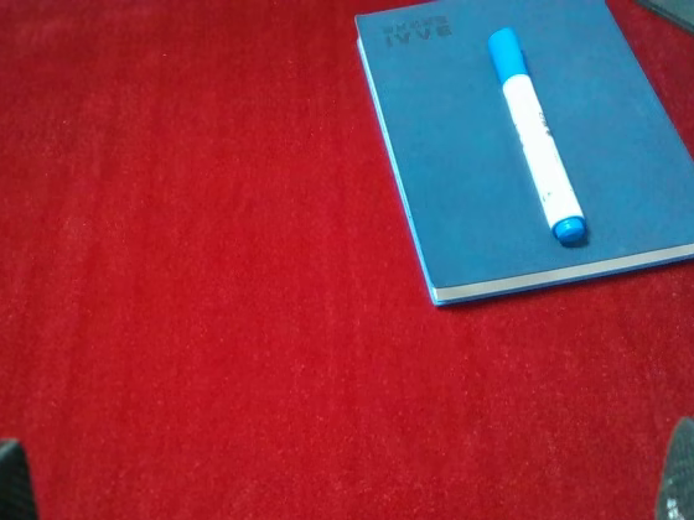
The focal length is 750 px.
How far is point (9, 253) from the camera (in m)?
0.420
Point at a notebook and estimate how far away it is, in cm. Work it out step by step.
Position in the image: (460, 160)
Endpoints: (392, 163), (663, 110)
Span in pixels = sqrt((663 - 392)^2 + (163 - 110)^2) = 276 px
Real span: about 15.3 cm
Depth = focal length * real span / span in pixels = 750 * 15.3 / 276 = 41.6 cm
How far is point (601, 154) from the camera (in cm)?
40.8
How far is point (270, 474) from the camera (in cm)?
34.9
